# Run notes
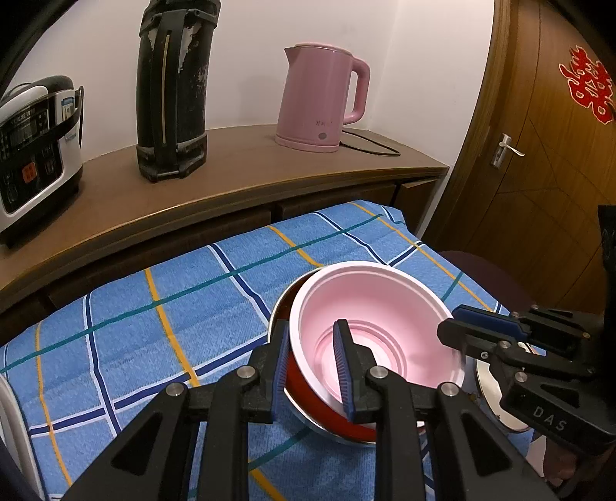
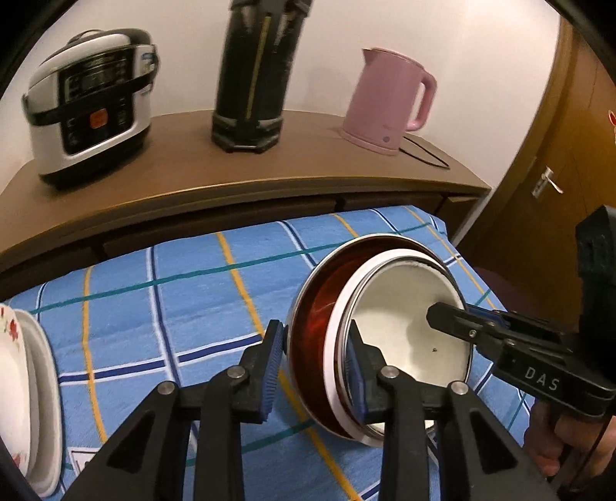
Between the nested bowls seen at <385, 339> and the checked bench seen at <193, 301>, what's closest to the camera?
nested bowls
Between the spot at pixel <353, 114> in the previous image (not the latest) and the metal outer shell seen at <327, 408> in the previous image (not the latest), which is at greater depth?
spot at pixel <353, 114> in the previous image (not the latest)
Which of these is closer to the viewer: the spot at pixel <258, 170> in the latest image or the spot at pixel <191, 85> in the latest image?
spot at pixel <258, 170> in the latest image
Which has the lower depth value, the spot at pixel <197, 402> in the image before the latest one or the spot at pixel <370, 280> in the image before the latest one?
spot at pixel <197, 402> in the image before the latest one
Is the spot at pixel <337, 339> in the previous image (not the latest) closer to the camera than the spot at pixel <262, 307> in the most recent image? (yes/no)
Yes
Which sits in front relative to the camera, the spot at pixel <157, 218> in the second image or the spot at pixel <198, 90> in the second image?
spot at pixel <157, 218> in the second image
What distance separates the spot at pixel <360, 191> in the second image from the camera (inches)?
13.6
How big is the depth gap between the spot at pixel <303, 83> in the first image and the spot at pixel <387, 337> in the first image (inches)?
6.8
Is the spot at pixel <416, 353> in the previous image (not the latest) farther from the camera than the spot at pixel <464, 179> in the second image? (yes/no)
No
